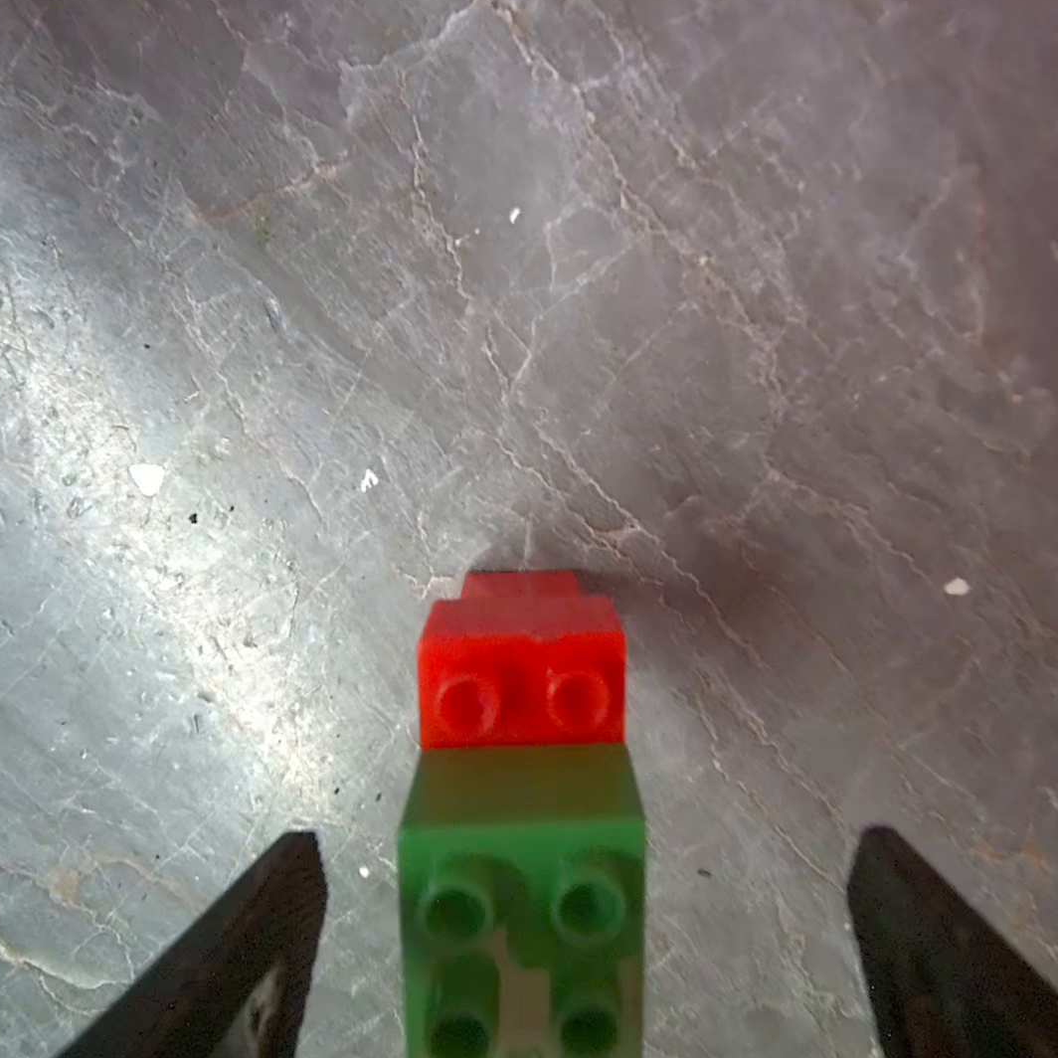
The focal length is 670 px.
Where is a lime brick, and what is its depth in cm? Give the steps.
Position in the image: (519, 835)
Edges: (402, 926), (643, 926)
Apparent size = 643 - 402 = 241 px
Actual size: about 3.0 cm
Depth = focal length * actual size / apparent size = 670 * 3.0 / 241 = 8.3 cm
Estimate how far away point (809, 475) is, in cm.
20.2
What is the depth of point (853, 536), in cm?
20.6
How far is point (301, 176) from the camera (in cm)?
17.8
